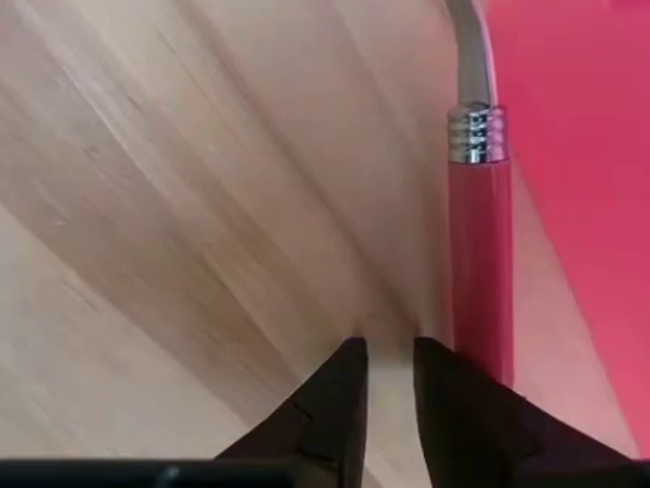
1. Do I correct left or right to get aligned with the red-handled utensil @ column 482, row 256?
Right
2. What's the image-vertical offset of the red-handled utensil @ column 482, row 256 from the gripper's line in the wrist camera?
Up: 2.5 cm
